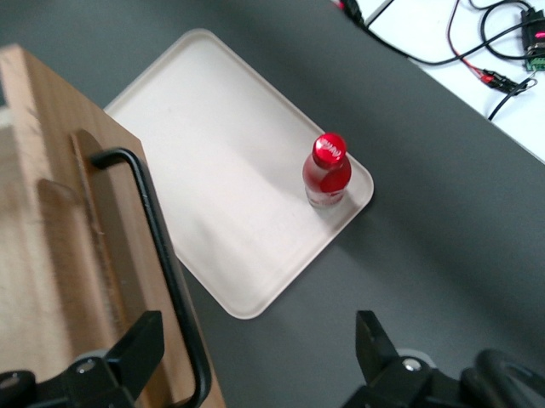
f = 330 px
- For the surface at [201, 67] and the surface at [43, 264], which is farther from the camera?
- The farther one is the surface at [201, 67].
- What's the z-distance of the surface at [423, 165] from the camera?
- Close to 0.460 m.
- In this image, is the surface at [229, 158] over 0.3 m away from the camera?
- yes
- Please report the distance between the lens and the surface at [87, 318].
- Its depth is about 0.160 m.
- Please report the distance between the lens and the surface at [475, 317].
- Approximately 0.422 m.
